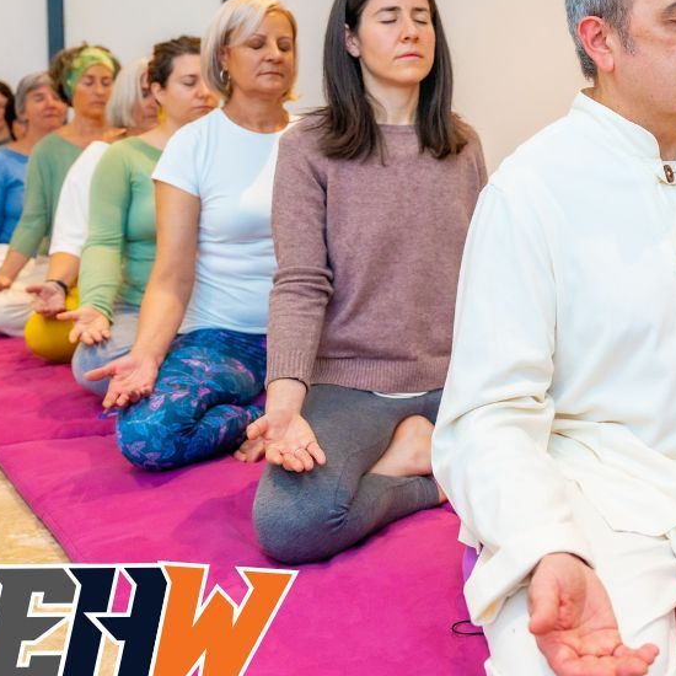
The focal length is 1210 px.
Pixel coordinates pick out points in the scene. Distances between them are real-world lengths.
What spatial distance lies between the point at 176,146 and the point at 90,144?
1444 millimetres

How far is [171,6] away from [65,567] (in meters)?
4.91

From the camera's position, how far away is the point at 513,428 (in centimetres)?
131

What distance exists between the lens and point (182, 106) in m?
3.02

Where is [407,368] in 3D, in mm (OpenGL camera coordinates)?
(119, -51, -2061)

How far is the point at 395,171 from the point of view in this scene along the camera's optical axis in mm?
2062

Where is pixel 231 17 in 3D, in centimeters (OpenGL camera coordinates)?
(-22, 65, -245)

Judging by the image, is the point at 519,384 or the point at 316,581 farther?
the point at 316,581

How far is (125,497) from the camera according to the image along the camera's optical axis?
2.16 metres

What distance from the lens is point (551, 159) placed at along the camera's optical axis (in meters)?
1.43

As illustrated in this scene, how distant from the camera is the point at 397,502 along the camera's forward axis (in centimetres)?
197

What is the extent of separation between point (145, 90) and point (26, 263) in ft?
2.82

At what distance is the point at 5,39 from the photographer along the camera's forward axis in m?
6.10

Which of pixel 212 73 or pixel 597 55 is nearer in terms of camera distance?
pixel 597 55

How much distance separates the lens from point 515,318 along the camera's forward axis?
1.35 m

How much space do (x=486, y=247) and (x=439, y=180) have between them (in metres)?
0.72

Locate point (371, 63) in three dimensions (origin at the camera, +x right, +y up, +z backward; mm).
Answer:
(58, 470, -2054)

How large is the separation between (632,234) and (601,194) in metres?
0.06

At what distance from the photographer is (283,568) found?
182 centimetres

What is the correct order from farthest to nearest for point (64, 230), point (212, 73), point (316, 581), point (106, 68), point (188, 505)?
1. point (106, 68)
2. point (64, 230)
3. point (212, 73)
4. point (188, 505)
5. point (316, 581)

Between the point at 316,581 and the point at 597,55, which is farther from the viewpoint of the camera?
the point at 316,581

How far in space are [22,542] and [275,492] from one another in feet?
1.66

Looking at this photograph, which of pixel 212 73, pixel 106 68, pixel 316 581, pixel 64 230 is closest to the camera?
pixel 316 581
